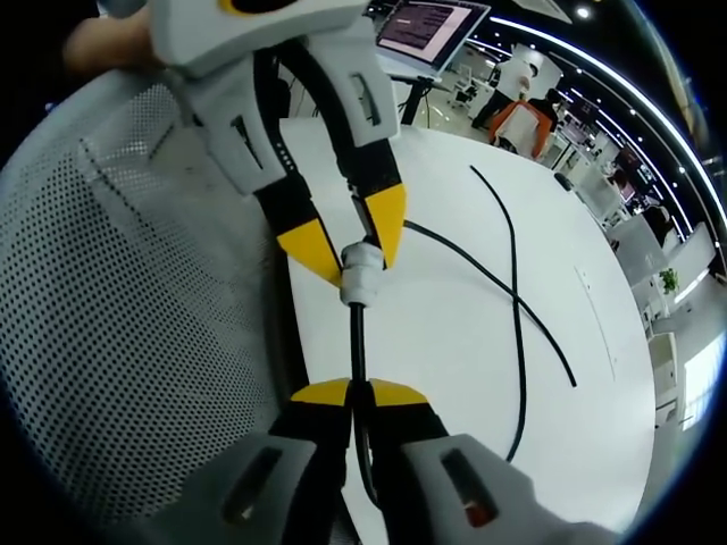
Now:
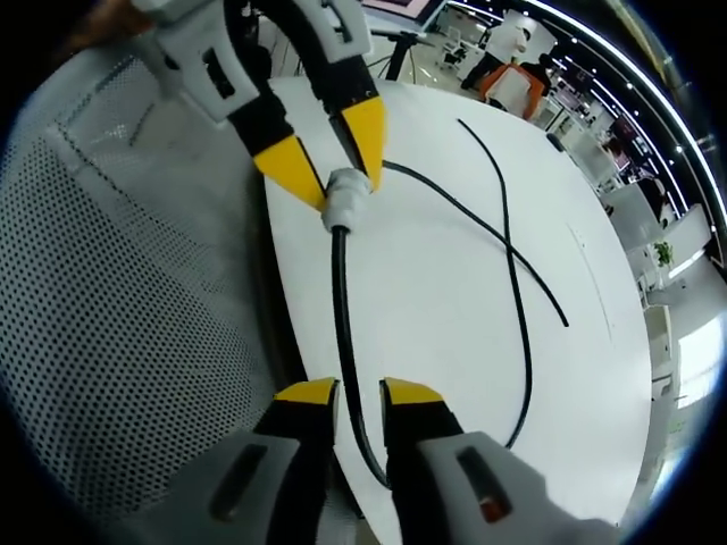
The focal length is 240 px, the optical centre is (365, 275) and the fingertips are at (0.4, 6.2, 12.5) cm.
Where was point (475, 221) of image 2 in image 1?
[484, 274]
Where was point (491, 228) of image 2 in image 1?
[498, 281]
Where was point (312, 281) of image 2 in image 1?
[325, 321]
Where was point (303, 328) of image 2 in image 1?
[315, 364]
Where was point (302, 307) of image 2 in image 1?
[315, 345]
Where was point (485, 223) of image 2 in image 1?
[493, 275]
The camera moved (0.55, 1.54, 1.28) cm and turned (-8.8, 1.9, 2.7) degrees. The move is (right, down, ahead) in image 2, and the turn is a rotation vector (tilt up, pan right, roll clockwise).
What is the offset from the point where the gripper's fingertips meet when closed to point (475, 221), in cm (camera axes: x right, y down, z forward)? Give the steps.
Match in image 1: (484, 274)
Lens distortion: too large to triangulate
Estimated depth ~ 28.8 cm
Right of the camera ~ 14.5 cm
Down from the camera ~ -7.0 cm
From the fingertips = (right, down, depth) - fingertips = (14.5, -7.0, 28.8) - (0.4, 6.2, 12.5) = (14.1, -13.2, 16.3) cm
Would the fingertips close on that exact spot? no
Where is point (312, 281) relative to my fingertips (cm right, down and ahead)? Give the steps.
Match in image 1: (325, 321)
Lens distortion: too large to triangulate
Estimated depth ~ 20.7 cm
Right of the camera = (x - centre x) * depth / focal length = (312 - 365) * 20.7 / 240 = -4.6 cm
Down from the camera = (y - centre y) * depth / focal length = (281 - 275) * 20.7 / 240 = 0.5 cm
From the fingertips = (right, down, depth) - fingertips = (-4.6, 0.5, 20.7) - (0.4, 6.2, 12.5) = (-5.0, -5.7, 8.2) cm
Would the fingertips close on that exact spot? no
